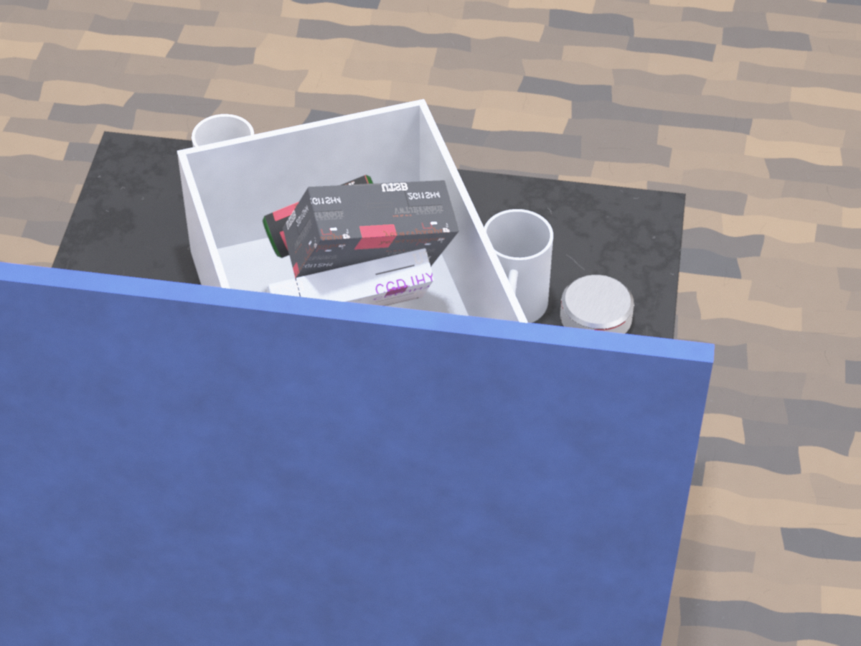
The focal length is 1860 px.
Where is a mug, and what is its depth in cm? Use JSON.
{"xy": [530, 245], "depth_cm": 220.7}
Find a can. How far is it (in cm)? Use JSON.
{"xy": [597, 304], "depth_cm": 218.1}
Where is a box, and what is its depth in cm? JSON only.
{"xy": [366, 281], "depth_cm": 205.6}
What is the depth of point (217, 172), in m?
2.19
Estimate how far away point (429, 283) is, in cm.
207.6
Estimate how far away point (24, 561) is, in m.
1.91
